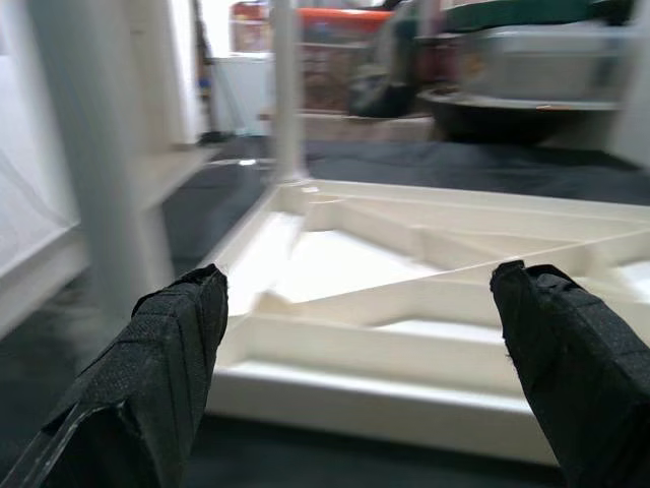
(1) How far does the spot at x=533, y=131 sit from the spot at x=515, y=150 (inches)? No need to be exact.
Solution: 3 in
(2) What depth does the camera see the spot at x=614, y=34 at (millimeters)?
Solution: 797 mm
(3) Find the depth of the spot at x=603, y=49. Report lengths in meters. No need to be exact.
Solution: 0.80 m
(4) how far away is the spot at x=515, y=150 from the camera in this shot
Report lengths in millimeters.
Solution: 837 mm
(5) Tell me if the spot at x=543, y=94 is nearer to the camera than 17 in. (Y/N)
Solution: N
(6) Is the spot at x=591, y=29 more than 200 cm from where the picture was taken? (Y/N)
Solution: N
